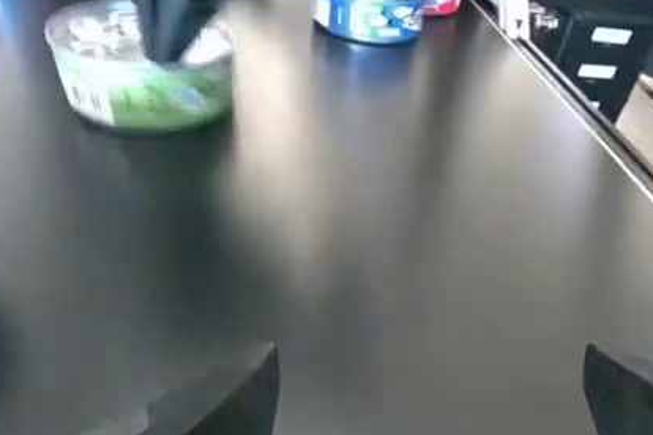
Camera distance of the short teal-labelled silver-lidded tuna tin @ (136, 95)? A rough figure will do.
24 cm
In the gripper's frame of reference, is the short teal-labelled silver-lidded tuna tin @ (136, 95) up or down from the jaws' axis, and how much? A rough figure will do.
5 cm up
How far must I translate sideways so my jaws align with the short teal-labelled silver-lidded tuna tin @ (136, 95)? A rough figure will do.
13 cm left
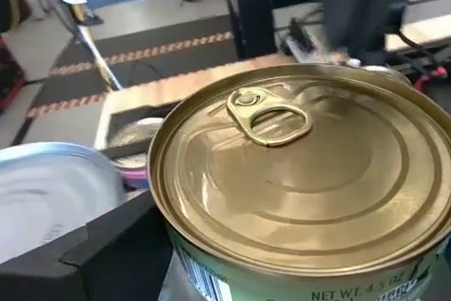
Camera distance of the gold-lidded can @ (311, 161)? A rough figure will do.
9 cm
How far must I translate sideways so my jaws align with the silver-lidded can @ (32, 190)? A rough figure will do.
10 cm left
